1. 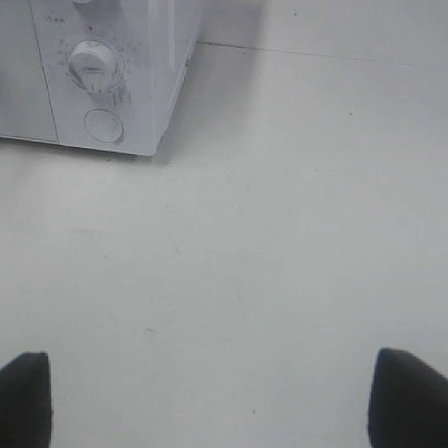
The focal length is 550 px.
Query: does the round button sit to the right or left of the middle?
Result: Left
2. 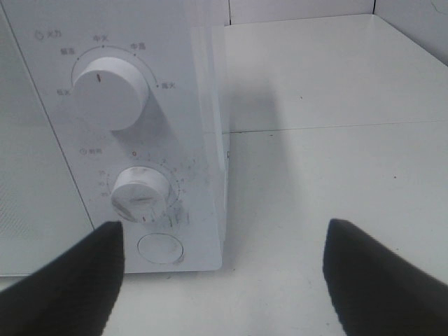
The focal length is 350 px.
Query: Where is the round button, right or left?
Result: Left
